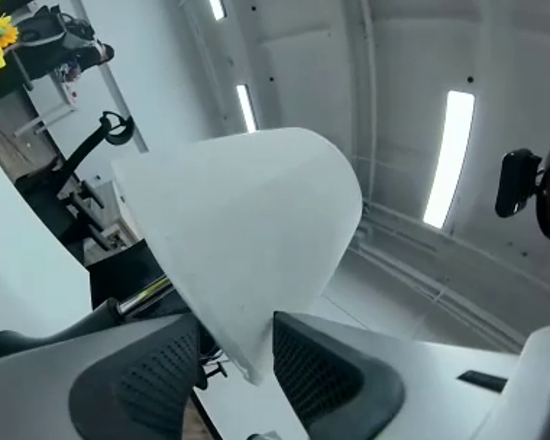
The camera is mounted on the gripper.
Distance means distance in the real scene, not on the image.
The estimated distance from the spot at pixel (339,35) to the spot at pixel (349,74) is 45 centimetres.
The estimated distance from the spot at pixel (230,86) to the spot at pixel (145,96) is 156 centimetres.
The estimated distance from the spot at pixel (401,45) to the spot at pixel (117,64) is 398 centimetres.
When the spot at pixel (117,64) and the spot at pixel (349,74) are compared by distance to the camera, the closer is the spot at pixel (349,74).
From where the picture was taken, the spot at pixel (404,87) is about 201 centimetres away.
